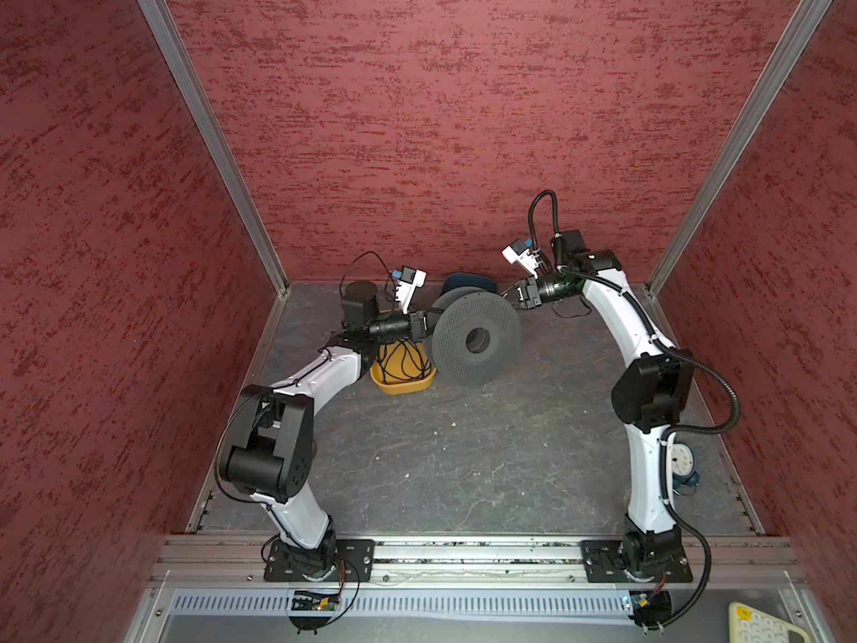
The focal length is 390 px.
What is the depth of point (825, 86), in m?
0.705
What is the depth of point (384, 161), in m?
0.947
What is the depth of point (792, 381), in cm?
76.9
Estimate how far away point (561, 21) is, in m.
0.727
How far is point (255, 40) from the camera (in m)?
0.763
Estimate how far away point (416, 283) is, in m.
0.769
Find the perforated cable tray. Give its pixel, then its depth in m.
(415, 603), 0.721 m
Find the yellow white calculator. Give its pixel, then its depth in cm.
(748, 626), 67.9 cm
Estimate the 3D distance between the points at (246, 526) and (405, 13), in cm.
105.0
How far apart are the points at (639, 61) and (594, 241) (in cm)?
46.5
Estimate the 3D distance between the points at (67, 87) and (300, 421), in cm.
60.7
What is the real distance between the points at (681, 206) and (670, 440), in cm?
71.4
